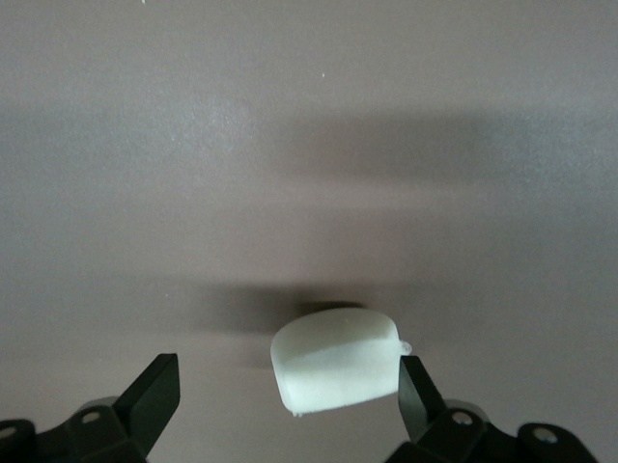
How long is a straight line from the fingertips to the bun located at (336, 359)? Tell me briefly. Straight-line range from the fingertips to the bun located at (336, 359): 2.3 cm.
